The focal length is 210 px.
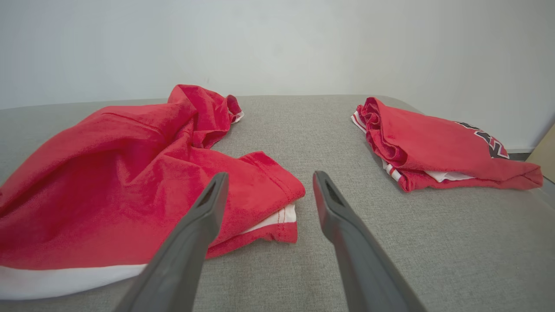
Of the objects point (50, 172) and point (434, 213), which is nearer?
point (50, 172)

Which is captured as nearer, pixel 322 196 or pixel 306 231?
pixel 322 196

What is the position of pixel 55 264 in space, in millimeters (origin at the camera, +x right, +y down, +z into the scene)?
(-176, 73, 158)

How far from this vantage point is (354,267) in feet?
0.212

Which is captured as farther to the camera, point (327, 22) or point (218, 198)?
point (327, 22)

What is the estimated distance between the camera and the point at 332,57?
1.973ft

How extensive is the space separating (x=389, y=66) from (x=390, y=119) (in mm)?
453

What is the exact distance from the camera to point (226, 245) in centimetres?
17.3

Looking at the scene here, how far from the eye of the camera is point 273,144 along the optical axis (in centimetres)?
28.7

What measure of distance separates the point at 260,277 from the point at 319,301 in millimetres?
48

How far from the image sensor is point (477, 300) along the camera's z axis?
15.4cm

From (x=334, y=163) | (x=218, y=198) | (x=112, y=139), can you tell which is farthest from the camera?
(x=334, y=163)

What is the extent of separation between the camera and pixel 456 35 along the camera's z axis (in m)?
0.582

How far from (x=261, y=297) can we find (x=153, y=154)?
0.177 m

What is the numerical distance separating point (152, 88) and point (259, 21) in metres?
0.358

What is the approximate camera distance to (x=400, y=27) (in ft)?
1.855

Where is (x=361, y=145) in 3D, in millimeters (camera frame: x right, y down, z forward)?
(115, -38, 293)

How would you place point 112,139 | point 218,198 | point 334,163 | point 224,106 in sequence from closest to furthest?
1. point 218,198
2. point 112,139
3. point 334,163
4. point 224,106

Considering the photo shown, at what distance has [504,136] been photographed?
0.795 m

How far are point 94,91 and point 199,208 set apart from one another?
772mm

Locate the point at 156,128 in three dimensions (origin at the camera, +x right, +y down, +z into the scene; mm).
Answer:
(-132, -48, 229)

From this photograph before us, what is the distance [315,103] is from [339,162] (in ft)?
0.663

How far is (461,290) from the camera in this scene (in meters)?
0.160
